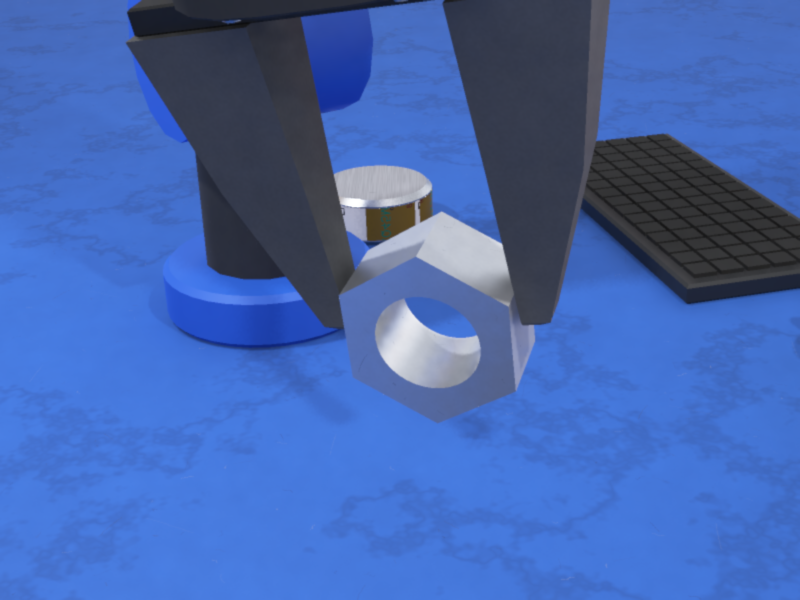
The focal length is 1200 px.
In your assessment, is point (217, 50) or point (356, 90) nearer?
point (217, 50)

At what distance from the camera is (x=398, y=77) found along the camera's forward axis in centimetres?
131.5

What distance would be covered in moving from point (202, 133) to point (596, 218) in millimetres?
676

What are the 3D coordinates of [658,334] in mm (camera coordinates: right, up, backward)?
(158, -21, -737)

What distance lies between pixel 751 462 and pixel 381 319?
1.275 feet

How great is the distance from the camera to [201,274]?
2.478 feet

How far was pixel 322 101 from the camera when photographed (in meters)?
0.722

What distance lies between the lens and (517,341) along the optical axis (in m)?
0.263

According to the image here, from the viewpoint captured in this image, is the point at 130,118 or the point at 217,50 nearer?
the point at 217,50

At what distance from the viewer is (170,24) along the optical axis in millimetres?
241

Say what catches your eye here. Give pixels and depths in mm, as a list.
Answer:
- keyboard (691, 220): 860 mm

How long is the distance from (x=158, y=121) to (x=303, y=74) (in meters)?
0.491

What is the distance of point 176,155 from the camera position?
1.090 meters

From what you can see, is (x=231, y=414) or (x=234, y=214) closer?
(x=231, y=414)

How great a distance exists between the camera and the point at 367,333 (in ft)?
0.882

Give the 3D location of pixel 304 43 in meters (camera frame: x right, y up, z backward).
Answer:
(-0.020, 0.055, -0.258)

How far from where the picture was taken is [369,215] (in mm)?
868

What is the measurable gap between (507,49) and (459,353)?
84mm
